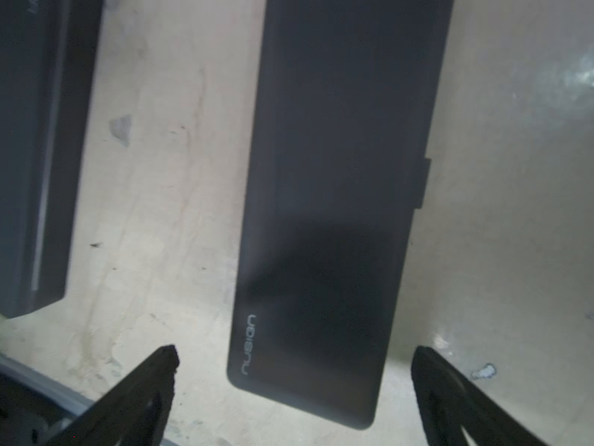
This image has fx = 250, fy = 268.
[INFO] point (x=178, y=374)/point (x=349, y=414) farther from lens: point (x=178, y=374)
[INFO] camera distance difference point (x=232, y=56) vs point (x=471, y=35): 2.4 centimetres
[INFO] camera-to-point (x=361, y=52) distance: 9.6 centimetres
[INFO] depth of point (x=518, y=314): 11.2 centimetres
